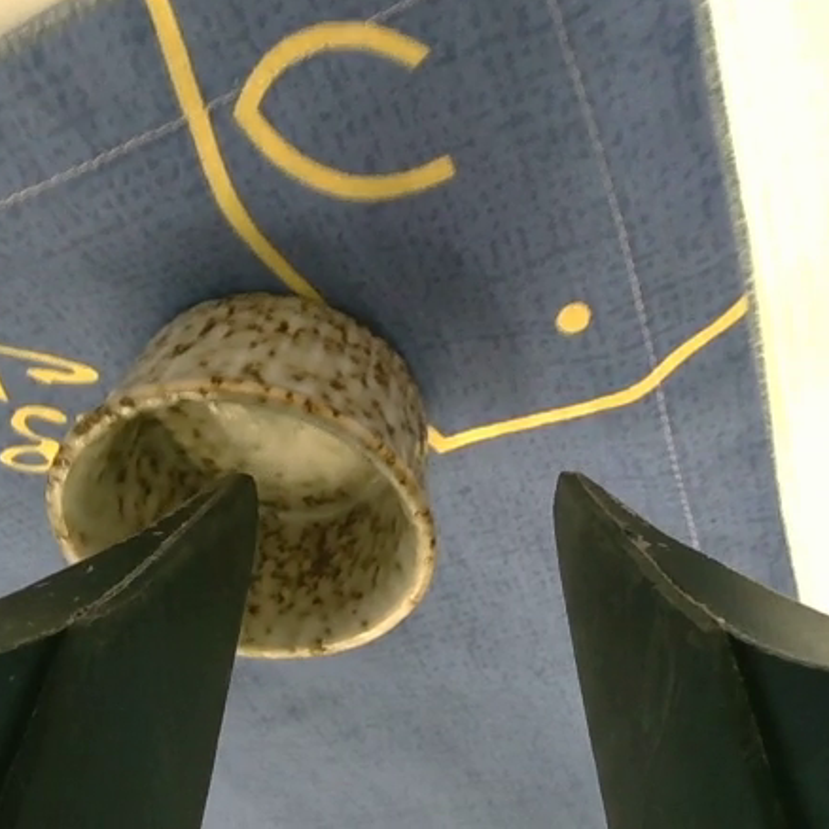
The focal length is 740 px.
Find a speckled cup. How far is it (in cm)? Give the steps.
Position in the image: (267, 387)
Opposite edges: (116, 388), (434, 560)
Apparent size = √((434 - 116)² + (560 - 388)²) = 362 px
Real size ≈ 6.2 cm
Depth = focal length × real size / apparent size = 740 × 6.2 / 362 = 12.7 cm
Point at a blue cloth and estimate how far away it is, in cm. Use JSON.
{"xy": [40, 205], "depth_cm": 14.0}
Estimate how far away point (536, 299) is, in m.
0.148
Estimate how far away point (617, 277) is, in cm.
14.5
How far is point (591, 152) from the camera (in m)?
0.131
